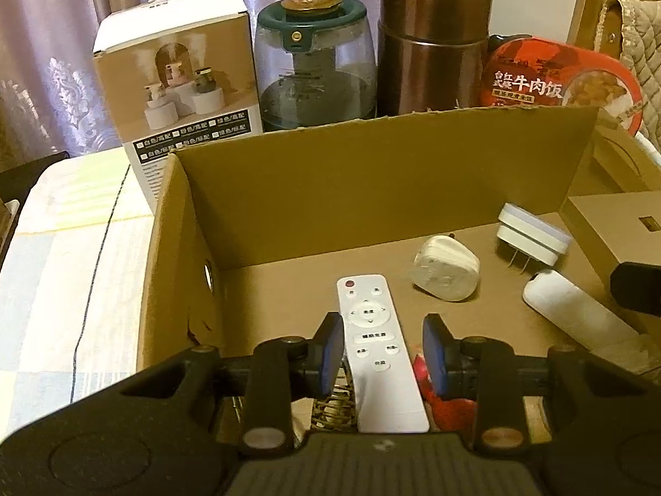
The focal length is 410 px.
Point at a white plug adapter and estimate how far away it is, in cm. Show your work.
Pixel: (444, 268)
Endpoints: (418, 252), (476, 285)
Span in the image = √((476 − 418)² + (285 − 252)²) = 67 px
Real span ≈ 5.1 cm
Depth = focal length × real span ÷ span in the image = 410 × 5.1 ÷ 67 = 31.2 cm
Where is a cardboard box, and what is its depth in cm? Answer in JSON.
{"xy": [156, 42], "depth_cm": 25.2}
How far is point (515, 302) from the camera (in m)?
0.314
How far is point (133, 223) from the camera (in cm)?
35.4
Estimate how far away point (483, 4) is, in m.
0.328
